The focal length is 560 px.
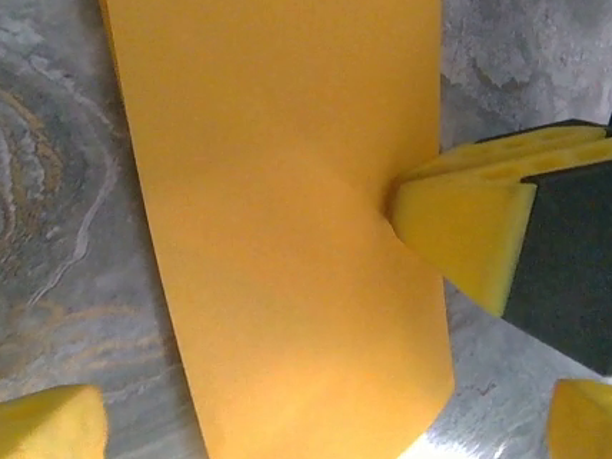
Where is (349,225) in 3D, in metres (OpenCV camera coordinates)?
(0.012, -0.001, 0.155)

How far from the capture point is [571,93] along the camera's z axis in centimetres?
23.4

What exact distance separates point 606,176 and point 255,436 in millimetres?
108

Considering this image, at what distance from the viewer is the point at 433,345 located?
0.199 metres

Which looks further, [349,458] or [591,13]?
[591,13]

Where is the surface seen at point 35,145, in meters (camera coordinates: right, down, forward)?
(-0.048, -0.015, 0.098)

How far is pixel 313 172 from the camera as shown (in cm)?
14.1

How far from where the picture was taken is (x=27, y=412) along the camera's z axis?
8.1cm

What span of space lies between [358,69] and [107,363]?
0.092 m

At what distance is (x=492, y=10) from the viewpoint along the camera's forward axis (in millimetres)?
183

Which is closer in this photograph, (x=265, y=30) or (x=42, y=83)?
(x=42, y=83)

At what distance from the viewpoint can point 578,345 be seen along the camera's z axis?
139 millimetres

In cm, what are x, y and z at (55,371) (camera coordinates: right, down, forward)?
(-4.8, 2.7, 11.0)

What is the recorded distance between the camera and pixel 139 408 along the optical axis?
0.125 meters

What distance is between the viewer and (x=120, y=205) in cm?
11.1

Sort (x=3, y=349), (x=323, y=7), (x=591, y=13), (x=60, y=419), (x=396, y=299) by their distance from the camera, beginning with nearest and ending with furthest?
1. (x=60, y=419)
2. (x=3, y=349)
3. (x=323, y=7)
4. (x=396, y=299)
5. (x=591, y=13)

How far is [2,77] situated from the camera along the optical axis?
9.2cm

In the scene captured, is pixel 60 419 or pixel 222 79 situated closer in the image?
pixel 60 419

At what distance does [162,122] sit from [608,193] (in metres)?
0.100

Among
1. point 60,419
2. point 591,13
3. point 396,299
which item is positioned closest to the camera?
point 60,419

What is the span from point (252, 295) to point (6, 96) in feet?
0.227

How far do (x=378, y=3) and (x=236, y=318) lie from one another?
0.088 metres

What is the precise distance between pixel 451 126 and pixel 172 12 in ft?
0.339
